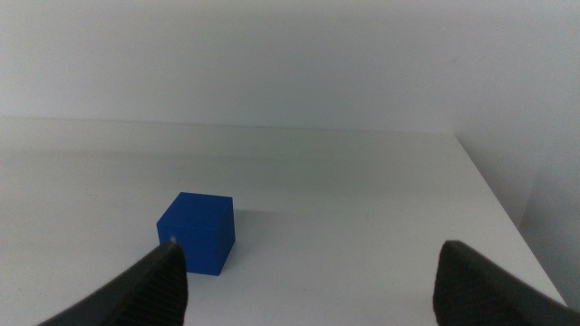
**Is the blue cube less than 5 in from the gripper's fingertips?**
no

